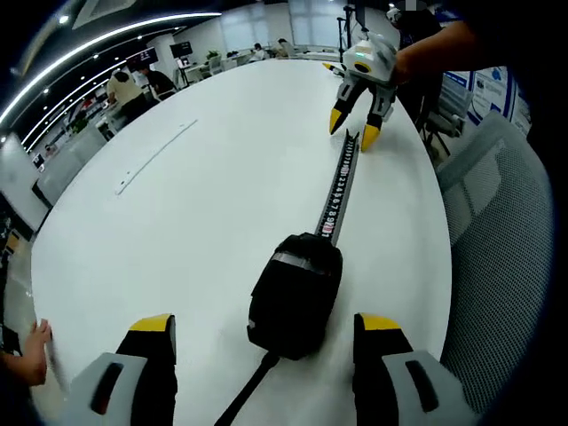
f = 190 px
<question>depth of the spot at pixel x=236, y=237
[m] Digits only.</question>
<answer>0.213</answer>
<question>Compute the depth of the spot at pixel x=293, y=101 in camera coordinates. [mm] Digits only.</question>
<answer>445</answer>
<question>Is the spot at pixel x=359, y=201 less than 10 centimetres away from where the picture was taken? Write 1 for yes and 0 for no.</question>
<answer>0</answer>
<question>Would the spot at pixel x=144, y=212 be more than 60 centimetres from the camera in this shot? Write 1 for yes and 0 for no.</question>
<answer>0</answer>
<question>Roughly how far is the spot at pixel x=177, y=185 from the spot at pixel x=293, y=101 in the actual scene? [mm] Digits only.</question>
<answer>386</answer>
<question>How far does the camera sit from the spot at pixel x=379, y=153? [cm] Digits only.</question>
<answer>26.7</answer>
